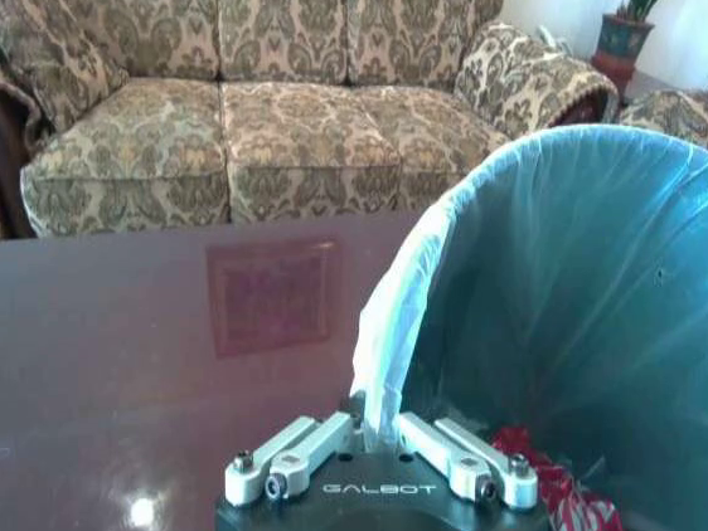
Looking at this photo, what's the depth of the point at (96,52) (meters)? Round it.
1.3 m.

The point at (316,33) vs the point at (35,169): how much deeper into the scene is the first (meters)? Round it.
0.6 m.

Is the point at (503,38) less than 0.95 m away from where the picture was taken?
No.

Work out how far the point at (158,349) is from the camera's viewpoint. Use meters. Round it.
0.6 m.

Checking: how far is the point at (316,33) from the point at (158,349) (meters)? Round it.
1.3 m.

From the camera, how far is the point at (127,170) (meters)? Round it.
1.1 m.

